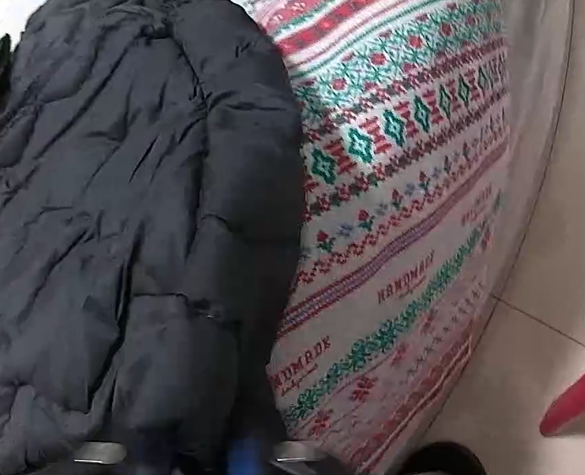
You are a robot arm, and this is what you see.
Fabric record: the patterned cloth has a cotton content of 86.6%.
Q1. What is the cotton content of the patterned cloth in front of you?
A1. 86.6% cotton

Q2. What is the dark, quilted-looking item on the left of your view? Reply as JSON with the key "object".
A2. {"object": "padded jacket"}

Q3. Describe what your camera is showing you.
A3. A dark padded garment lies on a cloth with red, green and white patterned bands, with a pale tiled floor to the right and part of a red object at the edge.

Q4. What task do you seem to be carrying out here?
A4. I seem to be handling or tidying a dark garment laid on a patterned cloth.

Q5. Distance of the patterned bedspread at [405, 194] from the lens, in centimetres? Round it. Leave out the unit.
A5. 19

